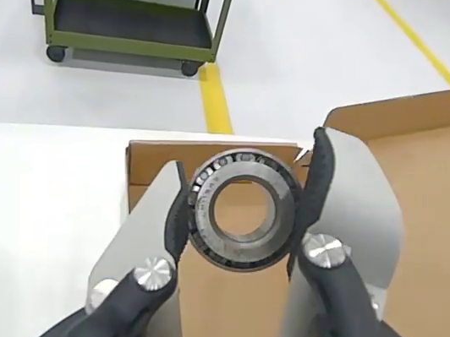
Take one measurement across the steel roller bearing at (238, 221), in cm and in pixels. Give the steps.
True size ≈ 3.6 cm
Edges: (230, 269), (252, 150)
Apparent size = √((252 - 230)² + (269 - 150)²) = 121 px
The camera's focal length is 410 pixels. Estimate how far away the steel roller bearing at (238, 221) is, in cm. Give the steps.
Distance = focal length × true size / apparent size = 410 × 3.6 / 121 = 12.2 cm
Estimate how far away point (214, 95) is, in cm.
151.4
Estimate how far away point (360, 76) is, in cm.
178.9
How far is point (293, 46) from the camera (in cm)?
184.1
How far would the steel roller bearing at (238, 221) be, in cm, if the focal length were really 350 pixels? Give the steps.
Distance = focal length × true size / apparent size = 350 × 3.6 / 121 = 10.4 cm
